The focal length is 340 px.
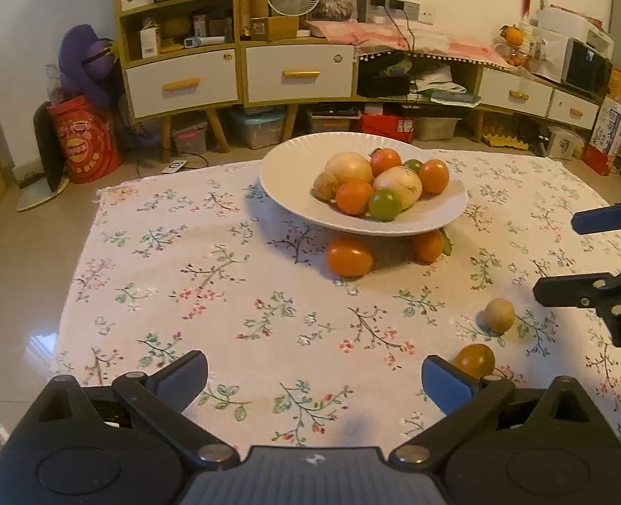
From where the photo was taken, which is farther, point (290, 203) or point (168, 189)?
point (168, 189)

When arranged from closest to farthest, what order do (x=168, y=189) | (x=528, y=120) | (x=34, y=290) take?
(x=168, y=189), (x=34, y=290), (x=528, y=120)

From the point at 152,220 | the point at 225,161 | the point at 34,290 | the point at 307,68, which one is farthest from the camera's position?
the point at 225,161

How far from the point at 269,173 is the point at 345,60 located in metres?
0.889

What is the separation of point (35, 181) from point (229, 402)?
1.573m

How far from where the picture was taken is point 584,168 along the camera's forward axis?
1357mm

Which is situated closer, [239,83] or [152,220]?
[152,220]

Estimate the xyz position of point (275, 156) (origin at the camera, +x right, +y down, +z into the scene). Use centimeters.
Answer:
(-3.7, -10.3, 34.8)

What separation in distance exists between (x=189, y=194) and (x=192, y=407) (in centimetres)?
24.7

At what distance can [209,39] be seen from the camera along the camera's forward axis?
87.4 cm

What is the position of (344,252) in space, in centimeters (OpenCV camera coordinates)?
(2.6, 0.0, 26.1)

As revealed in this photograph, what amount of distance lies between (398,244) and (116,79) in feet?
3.771

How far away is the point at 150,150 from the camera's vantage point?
108.3cm

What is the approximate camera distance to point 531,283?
0.262 meters

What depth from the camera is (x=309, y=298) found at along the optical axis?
255 millimetres

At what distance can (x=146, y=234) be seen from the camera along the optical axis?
30.5 cm

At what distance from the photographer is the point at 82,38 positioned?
75.2 centimetres

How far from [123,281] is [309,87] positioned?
3.230 feet

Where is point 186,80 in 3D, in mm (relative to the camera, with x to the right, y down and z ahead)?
(-393, -558, 917)

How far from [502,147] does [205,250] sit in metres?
1.539

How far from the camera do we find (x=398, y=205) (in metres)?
0.295

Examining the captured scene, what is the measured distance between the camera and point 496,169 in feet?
1.451

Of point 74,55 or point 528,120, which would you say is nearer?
point 74,55
